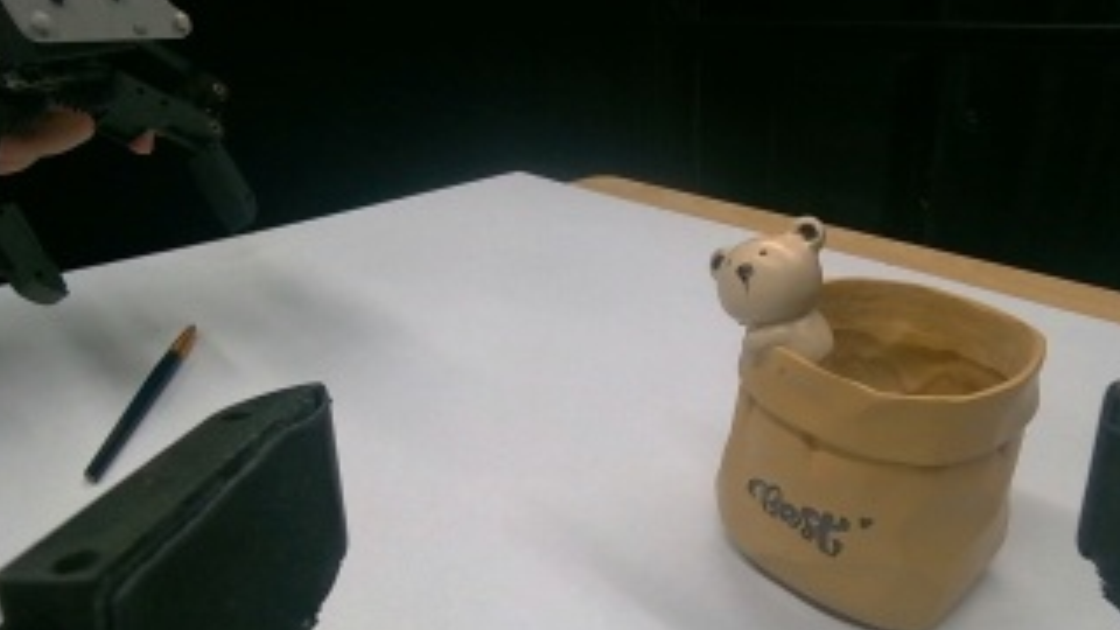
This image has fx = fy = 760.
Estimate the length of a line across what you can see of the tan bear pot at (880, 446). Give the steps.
True size ≈ 9.7 cm
Opposite edges: (773, 578), (912, 283)
Size in pixels = √((912 − 773)² + (578 − 283)²) = 326 px
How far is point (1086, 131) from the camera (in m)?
1.65
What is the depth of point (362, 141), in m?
1.01
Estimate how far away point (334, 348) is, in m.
0.39
